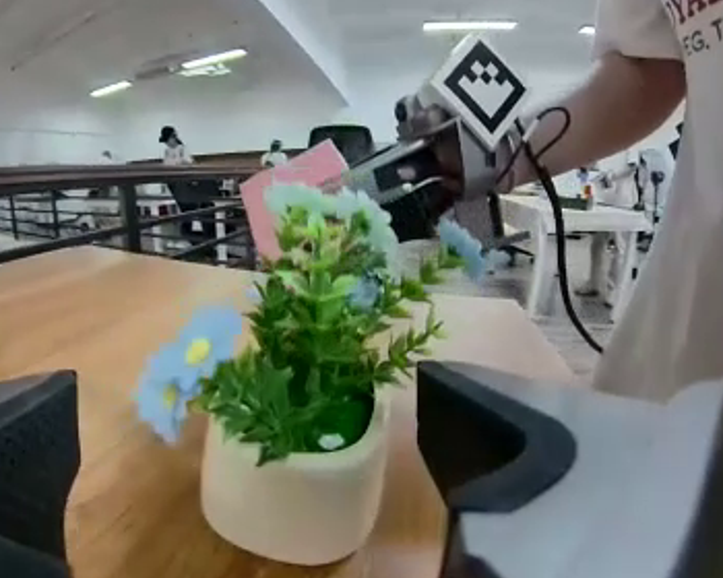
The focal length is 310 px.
Prompt: How far is the spot at column 298, row 44 located from the spot at column 110, row 488 (centimetres)?
Response: 307.3

Prompt: How much distance separates the camera from the spot at column 298, row 44 (centimetres)?
Response: 219.1

Prompt: Checking: how far is the spot at column 110, row 488 from my camera right now (centimetres)?
Response: 14.2

Prompt: depth of the spot at column 387, row 494
(in centimetres)
Response: 19.5

Prompt: How distant is the spot at column 317, row 137 from the spot at column 387, row 494 (centimetres)?
Response: 140.1

Prompt: Could you estimate how far the spot at column 91, row 323 is from the camera (centimetres)?
Response: 30.2

Prompt: What's the distance from my viewpoint to the spot at column 317, row 137 (centimetres)?
Response: 131.4

Prompt: Could you work out the distance between the spot at column 422, row 213 and the spot at column 91, row 323 (centimetres)?
Response: 40.3

